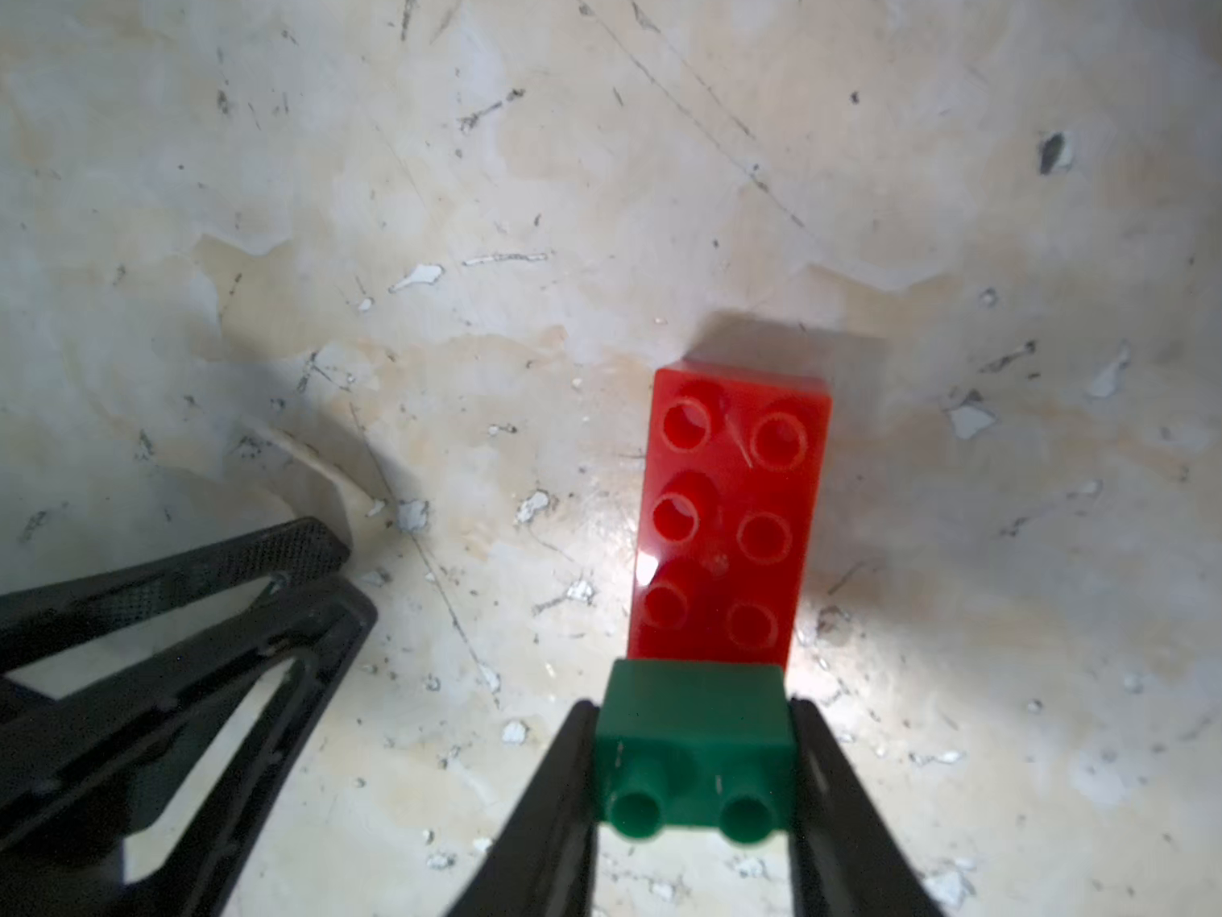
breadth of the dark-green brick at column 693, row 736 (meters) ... 0.029
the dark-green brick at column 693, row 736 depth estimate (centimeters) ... 7.9
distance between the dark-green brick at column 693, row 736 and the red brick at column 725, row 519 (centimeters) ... 3.1
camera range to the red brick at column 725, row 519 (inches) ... 3.7
